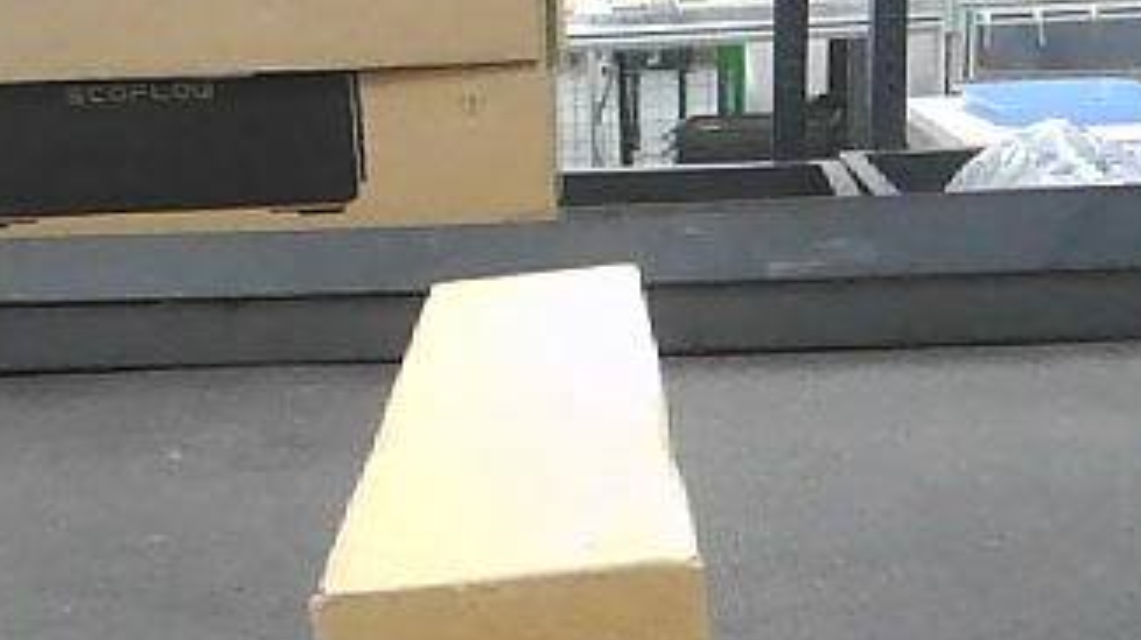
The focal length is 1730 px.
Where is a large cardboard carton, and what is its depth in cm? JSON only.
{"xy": [512, 638], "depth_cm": 17.9}
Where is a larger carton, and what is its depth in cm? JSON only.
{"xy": [264, 22], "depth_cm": 98.5}
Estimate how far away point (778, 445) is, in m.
0.81
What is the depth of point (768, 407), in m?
0.87
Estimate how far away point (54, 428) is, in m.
0.91
